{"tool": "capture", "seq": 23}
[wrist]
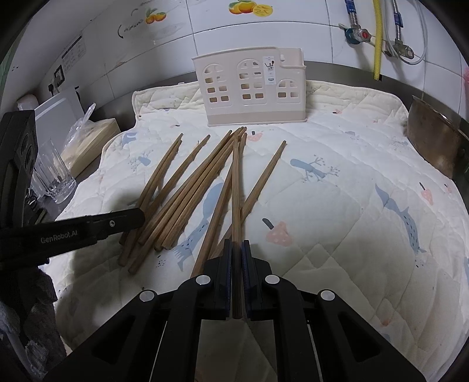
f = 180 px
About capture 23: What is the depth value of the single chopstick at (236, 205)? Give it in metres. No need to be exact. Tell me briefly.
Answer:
Close to 0.17 m.
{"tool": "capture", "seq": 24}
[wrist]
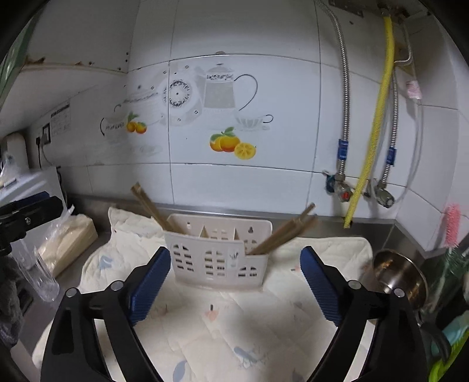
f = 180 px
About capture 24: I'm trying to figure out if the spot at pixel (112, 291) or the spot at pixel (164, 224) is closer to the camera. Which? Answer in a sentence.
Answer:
That would be the spot at pixel (112, 291).
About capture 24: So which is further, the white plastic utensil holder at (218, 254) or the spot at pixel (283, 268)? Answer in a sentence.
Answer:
The spot at pixel (283, 268), it's more distant.
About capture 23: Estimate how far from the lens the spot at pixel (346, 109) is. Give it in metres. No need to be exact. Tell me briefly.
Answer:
Roughly 0.32 m from the viewpoint.
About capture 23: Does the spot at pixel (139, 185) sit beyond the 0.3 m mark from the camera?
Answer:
No
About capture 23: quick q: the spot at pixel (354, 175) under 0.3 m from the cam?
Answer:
Yes
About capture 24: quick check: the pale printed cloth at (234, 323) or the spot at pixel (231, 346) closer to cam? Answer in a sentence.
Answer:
The spot at pixel (231, 346) is nearer the lens.
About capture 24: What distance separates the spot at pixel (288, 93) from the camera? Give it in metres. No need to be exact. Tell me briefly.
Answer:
0.31 m.
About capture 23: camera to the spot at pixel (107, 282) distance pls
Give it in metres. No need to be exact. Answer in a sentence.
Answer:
It's 0.13 m away.
